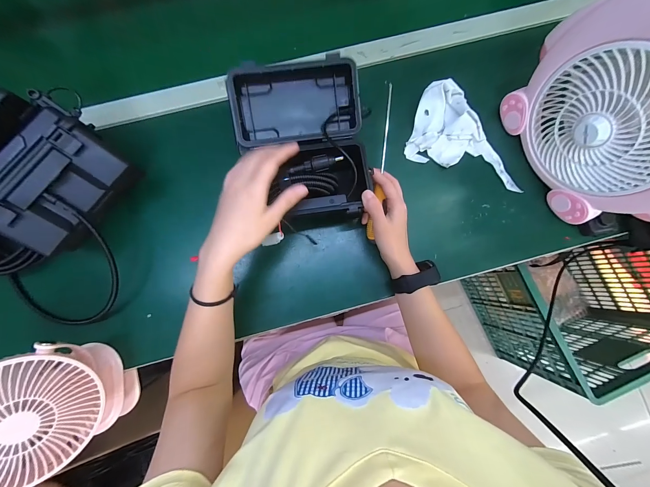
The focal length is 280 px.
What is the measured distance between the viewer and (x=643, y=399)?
3.291 ft

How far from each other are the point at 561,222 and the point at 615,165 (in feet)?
0.416

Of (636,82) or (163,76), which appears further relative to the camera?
(163,76)

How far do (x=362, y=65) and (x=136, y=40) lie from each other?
685 mm

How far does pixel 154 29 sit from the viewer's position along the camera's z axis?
75.4 cm

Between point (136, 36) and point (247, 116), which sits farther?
point (136, 36)

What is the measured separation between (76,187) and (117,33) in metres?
0.635

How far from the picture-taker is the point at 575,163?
39.5 cm

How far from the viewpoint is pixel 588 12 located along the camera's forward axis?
33.0 centimetres

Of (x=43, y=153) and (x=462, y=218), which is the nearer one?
(x=43, y=153)

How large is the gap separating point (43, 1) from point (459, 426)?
3.547ft

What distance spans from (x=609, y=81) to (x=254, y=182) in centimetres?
43.4

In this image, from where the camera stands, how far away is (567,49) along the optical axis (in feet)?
1.172

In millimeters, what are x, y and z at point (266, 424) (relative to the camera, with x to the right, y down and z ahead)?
(-51, 159, 242)

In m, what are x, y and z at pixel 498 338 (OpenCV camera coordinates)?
(0.655, 0.359, 1.040)

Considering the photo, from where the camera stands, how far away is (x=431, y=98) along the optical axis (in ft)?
1.484

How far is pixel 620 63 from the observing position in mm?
312

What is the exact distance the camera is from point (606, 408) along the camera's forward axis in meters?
1.099

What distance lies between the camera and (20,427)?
30.9 centimetres

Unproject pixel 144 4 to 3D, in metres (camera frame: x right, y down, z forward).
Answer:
(-0.462, -0.610, 0.704)

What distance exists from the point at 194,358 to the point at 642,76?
0.600 metres

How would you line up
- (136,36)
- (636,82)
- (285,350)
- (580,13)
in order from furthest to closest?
(136,36)
(285,350)
(580,13)
(636,82)

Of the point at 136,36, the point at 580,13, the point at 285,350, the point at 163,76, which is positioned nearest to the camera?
the point at 580,13
